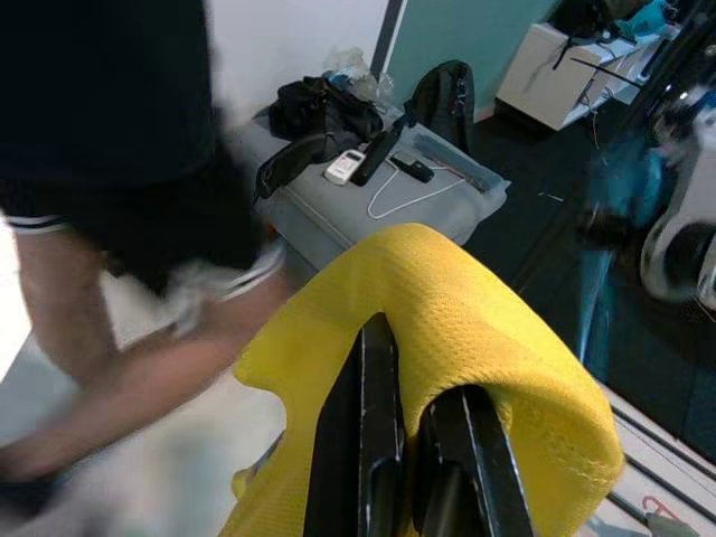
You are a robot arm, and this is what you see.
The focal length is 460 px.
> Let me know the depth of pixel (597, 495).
8.5 centimetres
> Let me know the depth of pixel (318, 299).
14.1 centimetres
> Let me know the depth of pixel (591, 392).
8.2 centimetres
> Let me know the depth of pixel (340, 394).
7.5 centimetres
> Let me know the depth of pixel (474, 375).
7.1 centimetres
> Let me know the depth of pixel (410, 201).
106.5 centimetres
